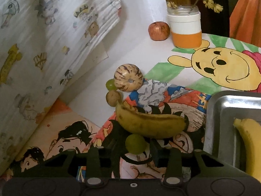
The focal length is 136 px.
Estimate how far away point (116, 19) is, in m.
0.264
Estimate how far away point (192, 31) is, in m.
0.246
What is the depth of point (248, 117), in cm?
13.4
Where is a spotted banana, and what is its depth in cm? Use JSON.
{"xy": [150, 124], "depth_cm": 15.5}
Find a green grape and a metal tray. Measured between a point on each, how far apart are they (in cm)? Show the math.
Green grape: at (136, 144), depth ≈ 15.6 cm
Metal tray: at (240, 101), depth ≈ 14.8 cm
Gap in the image plane ≈ 15.9 cm
Depth gap = 15.6 - 14.8 = 0.8 cm
Distance = √(gap in the image plane² + depth gap²) = √(15.9² + 0.8²) = 15.9 cm
